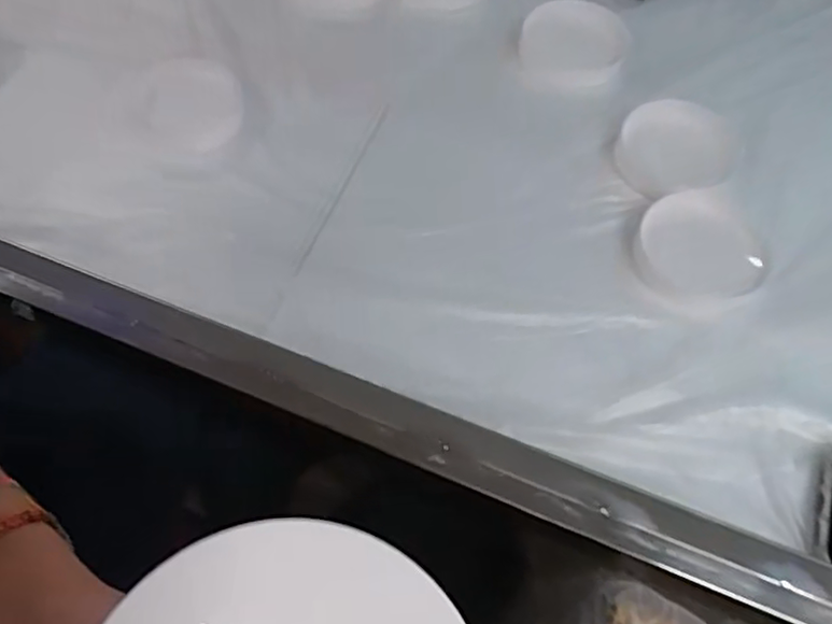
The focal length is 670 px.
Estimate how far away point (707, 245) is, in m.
0.405
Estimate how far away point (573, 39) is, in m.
0.499
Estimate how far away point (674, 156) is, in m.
0.441
